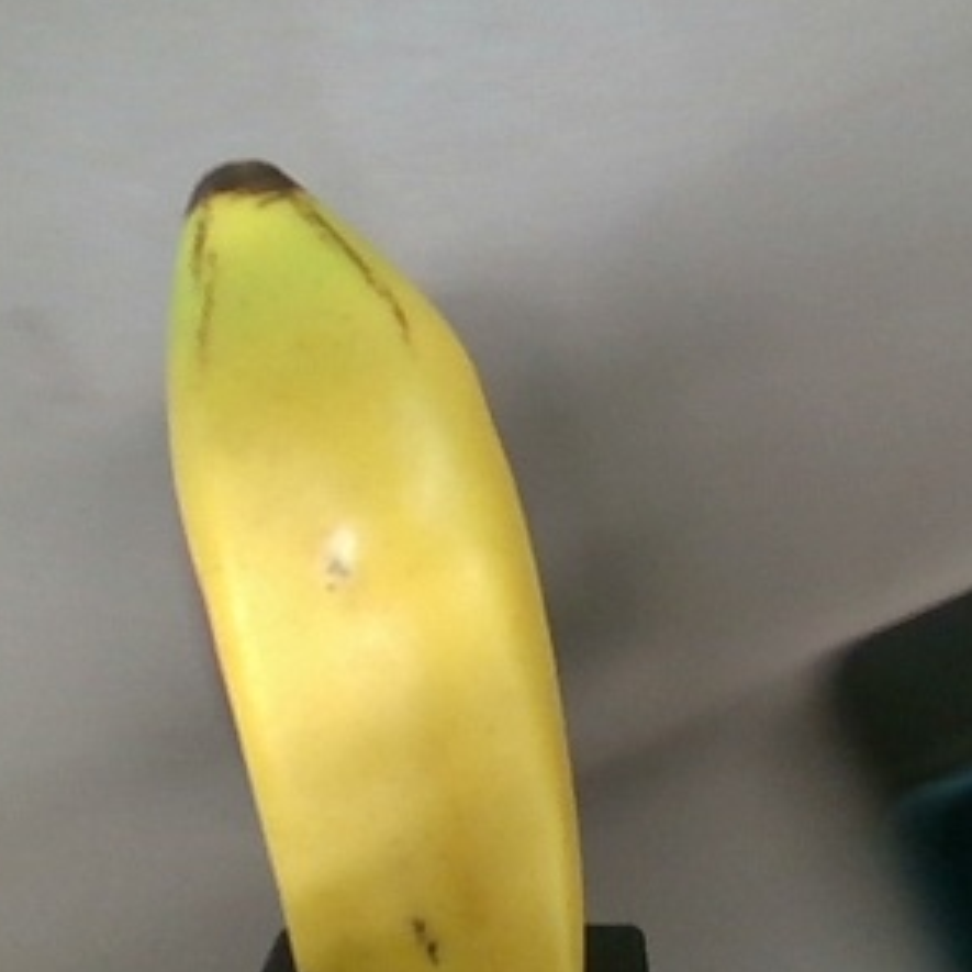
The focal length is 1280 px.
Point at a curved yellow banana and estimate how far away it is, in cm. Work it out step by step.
Position in the image: (357, 538)
Endpoints: (247, 750), (559, 703)
Size in the image = sqrt((559 - 247)^2 + (750 - 703)^2) = 316 px
Real size ≈ 3.2 cm
Depth = focal length * real size / size in the image = 1280 * 3.2 / 316 = 13.0 cm
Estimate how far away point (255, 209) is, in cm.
12.3
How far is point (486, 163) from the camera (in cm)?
32.6
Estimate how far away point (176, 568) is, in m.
0.345
